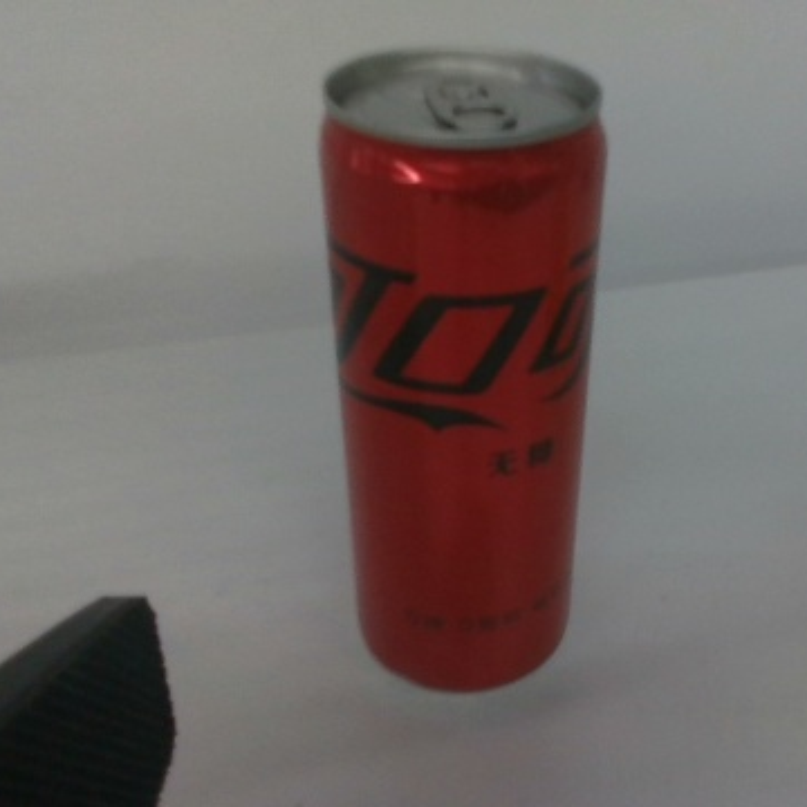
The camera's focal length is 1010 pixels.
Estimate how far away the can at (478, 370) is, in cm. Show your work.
Physical size: about 5.3 cm
Edges: (339, 370), (588, 370)
Size in the image = 588 - 339 = 249 px
Distance from the camera = focal length * physical size / size in the image = 1010 * 5.3 / 249 = 21.5 cm
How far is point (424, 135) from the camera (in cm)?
17.8
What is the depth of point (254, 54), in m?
0.41
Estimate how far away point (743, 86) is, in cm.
47.0
